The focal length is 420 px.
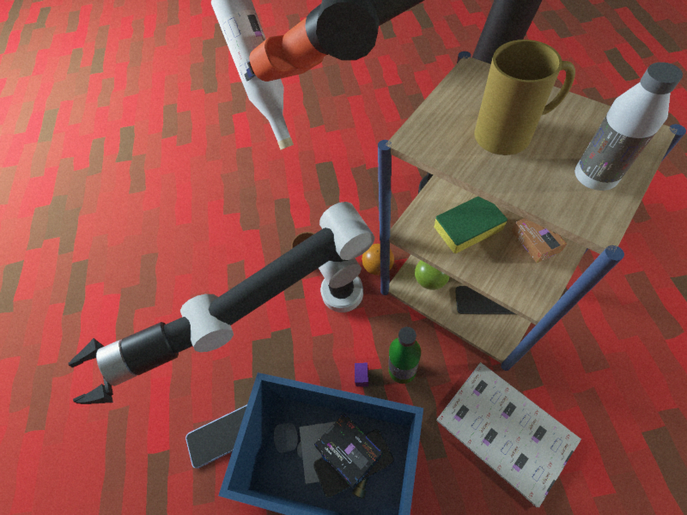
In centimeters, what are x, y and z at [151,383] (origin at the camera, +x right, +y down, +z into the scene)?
(-43.3, 28.4, 94.0)

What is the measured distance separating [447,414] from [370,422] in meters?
0.158

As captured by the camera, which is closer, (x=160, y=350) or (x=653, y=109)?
(x=653, y=109)

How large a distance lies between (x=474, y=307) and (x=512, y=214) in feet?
0.822

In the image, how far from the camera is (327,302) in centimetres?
96.4

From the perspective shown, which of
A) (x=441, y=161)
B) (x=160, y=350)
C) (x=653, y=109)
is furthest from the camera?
(x=160, y=350)

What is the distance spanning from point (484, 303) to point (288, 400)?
19.06 inches

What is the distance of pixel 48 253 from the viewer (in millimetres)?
1143

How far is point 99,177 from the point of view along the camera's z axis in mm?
1267

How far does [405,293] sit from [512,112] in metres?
0.555

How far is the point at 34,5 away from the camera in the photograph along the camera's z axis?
1.800 meters

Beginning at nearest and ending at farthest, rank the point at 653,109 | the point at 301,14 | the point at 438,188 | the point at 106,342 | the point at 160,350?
1. the point at 653,109
2. the point at 160,350
3. the point at 438,188
4. the point at 106,342
5. the point at 301,14

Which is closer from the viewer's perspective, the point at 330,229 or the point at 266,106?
the point at 330,229

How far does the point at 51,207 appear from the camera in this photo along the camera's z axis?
1.225 meters

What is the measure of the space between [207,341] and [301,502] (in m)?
0.360

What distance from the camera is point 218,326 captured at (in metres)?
0.758

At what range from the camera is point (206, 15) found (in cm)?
164.8

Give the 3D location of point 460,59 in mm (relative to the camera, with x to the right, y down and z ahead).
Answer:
(183, -308, 650)

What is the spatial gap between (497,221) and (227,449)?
69.1cm

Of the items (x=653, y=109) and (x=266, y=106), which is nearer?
(x=653, y=109)

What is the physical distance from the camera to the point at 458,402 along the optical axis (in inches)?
33.53

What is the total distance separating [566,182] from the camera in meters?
0.520

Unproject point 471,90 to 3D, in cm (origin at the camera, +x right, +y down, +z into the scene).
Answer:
(18.8, -24.6, 61.4)
